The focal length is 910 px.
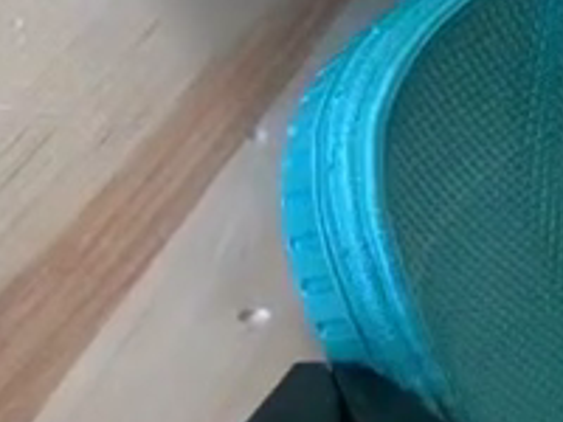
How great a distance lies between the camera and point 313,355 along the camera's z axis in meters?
0.13

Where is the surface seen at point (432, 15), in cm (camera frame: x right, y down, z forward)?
(1.9, -2.5, 11.8)

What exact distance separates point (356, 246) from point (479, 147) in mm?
24

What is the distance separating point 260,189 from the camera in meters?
0.13

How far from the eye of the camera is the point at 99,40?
125 millimetres

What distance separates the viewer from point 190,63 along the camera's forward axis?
13.1 centimetres

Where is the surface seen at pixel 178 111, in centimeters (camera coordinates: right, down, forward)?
(-1.4, -1.4, 12.9)

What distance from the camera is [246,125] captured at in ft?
0.44

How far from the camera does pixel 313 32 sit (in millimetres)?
140

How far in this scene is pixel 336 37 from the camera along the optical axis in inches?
5.57

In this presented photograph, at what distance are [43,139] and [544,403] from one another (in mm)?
73

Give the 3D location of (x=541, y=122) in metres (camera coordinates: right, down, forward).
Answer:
(0.035, -0.012, 0.124)

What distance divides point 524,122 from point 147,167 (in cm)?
5.1

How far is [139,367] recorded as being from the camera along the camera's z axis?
0.394 feet

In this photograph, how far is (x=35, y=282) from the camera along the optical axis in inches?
4.56

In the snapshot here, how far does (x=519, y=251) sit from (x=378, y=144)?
2.6cm

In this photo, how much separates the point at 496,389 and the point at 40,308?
0.06 meters
